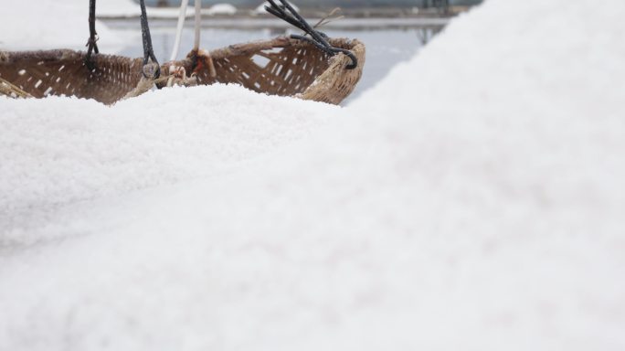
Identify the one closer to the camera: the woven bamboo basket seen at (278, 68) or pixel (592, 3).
Pixel (592, 3).

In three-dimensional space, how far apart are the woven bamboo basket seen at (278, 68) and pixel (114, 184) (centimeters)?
87.2 cm or so.

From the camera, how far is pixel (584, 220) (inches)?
Maybe 41.1 in.

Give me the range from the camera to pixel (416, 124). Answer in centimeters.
Around 110.1 cm.

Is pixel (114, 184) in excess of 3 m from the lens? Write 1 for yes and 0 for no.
0

